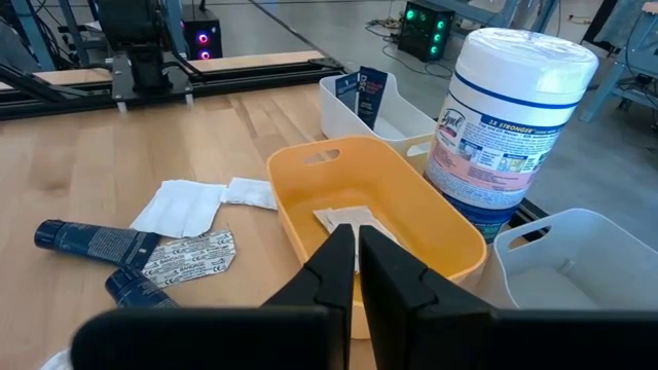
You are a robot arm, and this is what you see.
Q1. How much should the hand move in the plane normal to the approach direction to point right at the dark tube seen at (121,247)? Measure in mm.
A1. left 214 mm; down 119 mm

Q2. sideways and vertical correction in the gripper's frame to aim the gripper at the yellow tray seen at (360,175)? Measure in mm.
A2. right 29 mm; down 82 mm

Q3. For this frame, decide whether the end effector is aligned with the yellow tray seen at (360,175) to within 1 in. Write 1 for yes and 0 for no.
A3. 0

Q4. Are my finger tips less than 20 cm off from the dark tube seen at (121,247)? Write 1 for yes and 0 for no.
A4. 0

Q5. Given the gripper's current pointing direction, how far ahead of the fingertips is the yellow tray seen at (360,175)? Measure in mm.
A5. 294 mm

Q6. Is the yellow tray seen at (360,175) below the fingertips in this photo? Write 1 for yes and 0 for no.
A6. 0

